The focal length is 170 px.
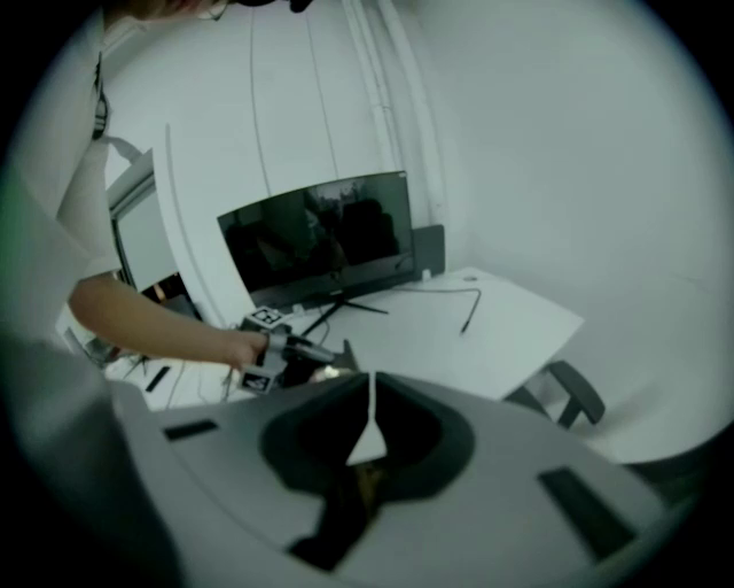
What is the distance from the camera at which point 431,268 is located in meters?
0.787

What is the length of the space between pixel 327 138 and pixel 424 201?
0.537m

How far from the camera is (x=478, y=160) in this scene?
609 mm

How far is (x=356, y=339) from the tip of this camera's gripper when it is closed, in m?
0.430

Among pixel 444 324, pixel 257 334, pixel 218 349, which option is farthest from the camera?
pixel 444 324

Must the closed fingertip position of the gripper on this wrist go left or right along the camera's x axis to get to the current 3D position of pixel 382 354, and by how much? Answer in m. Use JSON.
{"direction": "right", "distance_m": 0.035}

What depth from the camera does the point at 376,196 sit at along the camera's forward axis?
1.649 feet

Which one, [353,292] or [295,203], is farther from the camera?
[353,292]

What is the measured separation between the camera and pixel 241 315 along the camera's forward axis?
753 mm

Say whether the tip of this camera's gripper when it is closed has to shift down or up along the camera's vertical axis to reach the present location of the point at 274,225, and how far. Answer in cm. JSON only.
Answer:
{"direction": "up", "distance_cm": 24.4}

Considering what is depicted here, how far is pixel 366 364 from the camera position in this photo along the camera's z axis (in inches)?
16.80

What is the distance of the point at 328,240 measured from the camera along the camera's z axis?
1.729ft

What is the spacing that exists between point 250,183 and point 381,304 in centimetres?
75.6

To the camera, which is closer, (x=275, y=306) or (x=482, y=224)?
(x=275, y=306)

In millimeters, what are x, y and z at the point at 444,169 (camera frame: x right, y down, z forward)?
(359, -594, 725)

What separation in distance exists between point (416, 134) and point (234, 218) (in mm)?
857

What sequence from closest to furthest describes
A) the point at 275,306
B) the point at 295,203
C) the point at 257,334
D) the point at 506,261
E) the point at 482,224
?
the point at 257,334, the point at 295,203, the point at 275,306, the point at 506,261, the point at 482,224

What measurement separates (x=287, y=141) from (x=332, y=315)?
29.87 inches

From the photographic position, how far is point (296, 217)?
0.475m

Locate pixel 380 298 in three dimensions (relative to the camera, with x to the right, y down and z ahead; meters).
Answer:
(0.034, 0.038, 0.734)

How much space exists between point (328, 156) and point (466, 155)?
25.57 inches

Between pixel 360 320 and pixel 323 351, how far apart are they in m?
0.281

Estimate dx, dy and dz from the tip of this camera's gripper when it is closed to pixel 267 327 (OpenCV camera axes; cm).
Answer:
(-17.7, 1.6, 16.9)

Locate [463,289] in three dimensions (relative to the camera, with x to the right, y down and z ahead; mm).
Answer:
(375, 4, 661)

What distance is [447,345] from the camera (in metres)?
0.435

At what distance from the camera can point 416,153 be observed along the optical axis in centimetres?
69.5

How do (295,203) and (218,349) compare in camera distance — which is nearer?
(218,349)
